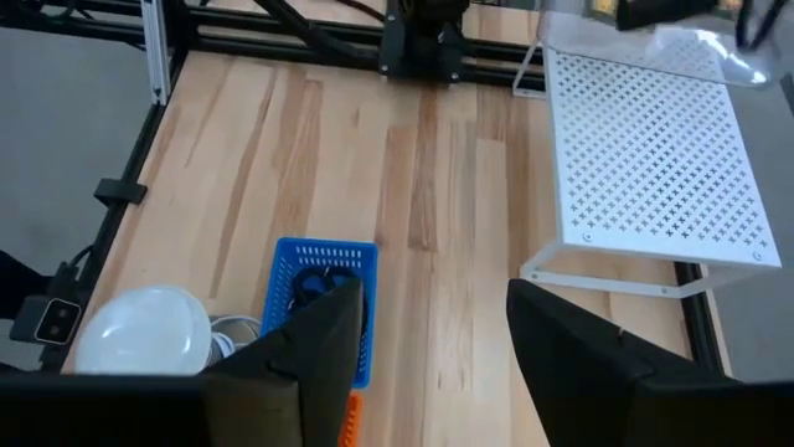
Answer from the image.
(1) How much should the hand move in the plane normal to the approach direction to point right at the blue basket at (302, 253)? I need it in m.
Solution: left by 0.124 / down by 0.140
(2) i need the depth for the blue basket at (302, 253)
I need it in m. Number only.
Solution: 0.472
